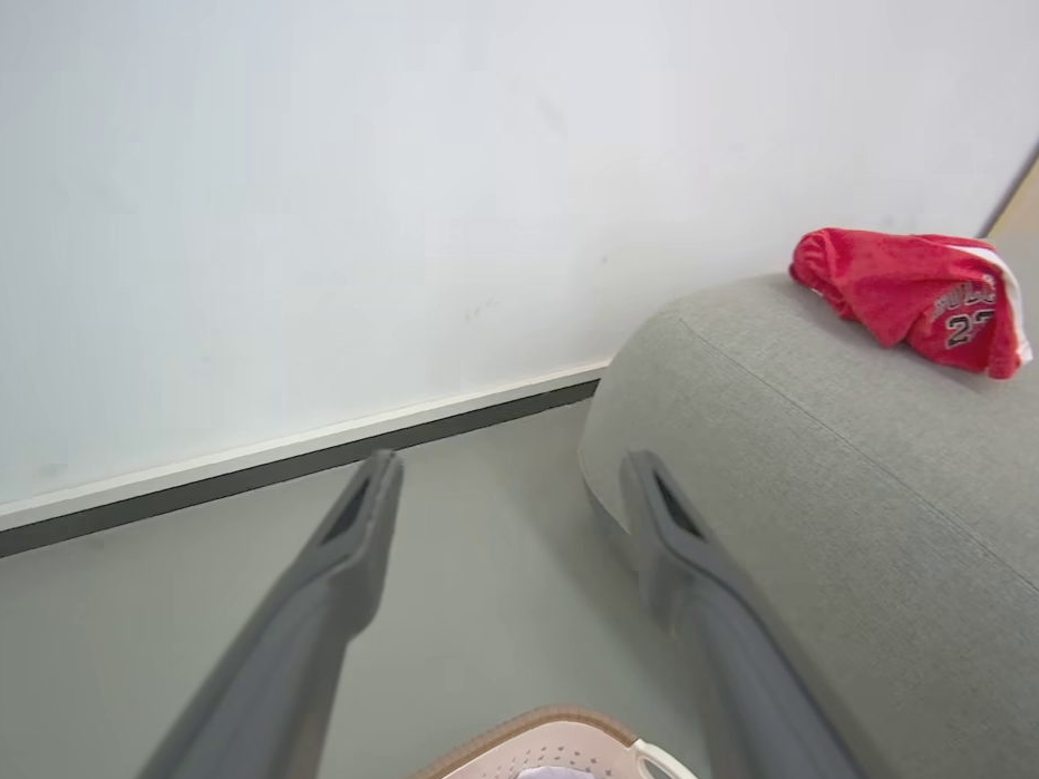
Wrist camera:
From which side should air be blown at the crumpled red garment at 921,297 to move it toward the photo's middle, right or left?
right

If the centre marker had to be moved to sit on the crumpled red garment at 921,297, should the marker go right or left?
right

